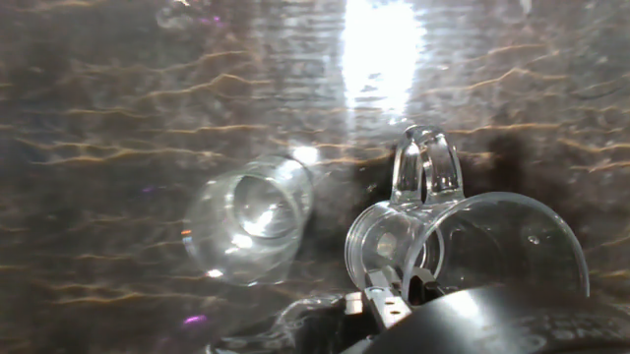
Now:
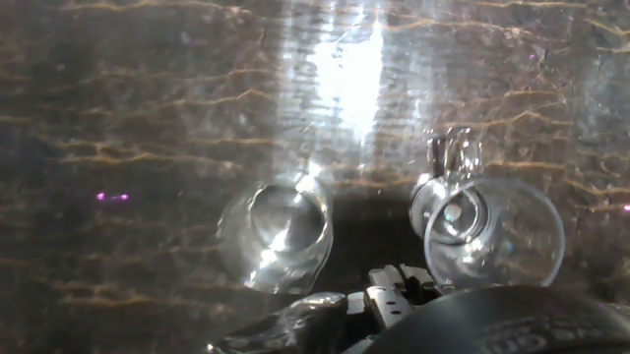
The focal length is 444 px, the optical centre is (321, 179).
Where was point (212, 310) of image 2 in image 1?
[203, 301]
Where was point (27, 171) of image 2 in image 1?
[16, 176]
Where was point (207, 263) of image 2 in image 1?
hidden
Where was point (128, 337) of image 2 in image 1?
[127, 334]
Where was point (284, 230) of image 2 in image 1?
[267, 217]
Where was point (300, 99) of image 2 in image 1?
[274, 79]
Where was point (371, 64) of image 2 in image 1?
[344, 35]
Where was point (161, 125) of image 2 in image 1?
[139, 118]
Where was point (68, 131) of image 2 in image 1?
[50, 132]
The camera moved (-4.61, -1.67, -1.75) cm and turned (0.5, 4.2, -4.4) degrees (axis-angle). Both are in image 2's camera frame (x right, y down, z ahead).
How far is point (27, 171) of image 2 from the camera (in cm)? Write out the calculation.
Same point in image 1: (16, 176)
Lens distortion: small
With the camera's turn undone = (16, 176) rotated by (-0.5, -4.2, 4.4) degrees = (-33, 154)
Parallax in x = -33 − 27 = -60 px
Pixels from centre = -33 − 321 = -354 px
Depth = (focal length × move right − pixels from centre × move ahead) ÷ parallax = (444 × (-4.61) − (-354) × (-1.75)) ÷ (-60) = (-2046.84 − 619.5) ÷ (-60) = -2666.34 ÷ (-60) = 44.4 cm
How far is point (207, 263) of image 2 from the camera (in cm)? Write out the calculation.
Same point in image 1: hidden, so can't triangulate
Depth by eye ≈ 44.6 cm
